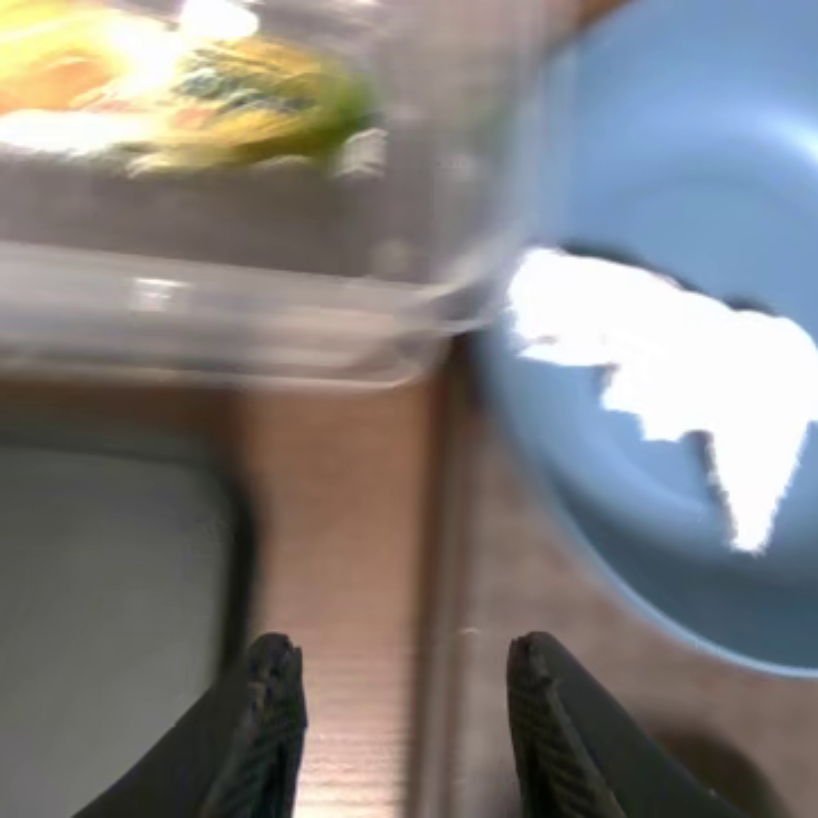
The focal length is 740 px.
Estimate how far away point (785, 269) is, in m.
0.256
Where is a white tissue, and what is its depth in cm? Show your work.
Location: (719, 371)
Edges: (565, 253), (797, 465)
Size in pixels = sqrt((797 - 565)^2 + (465 - 253)^2) = 314 px
Real size: about 10.4 cm
Distance = focal length * real size / size in pixels = 740 * 10.4 / 314 = 24.5 cm
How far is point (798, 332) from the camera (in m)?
0.244
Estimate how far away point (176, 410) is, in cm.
21.8
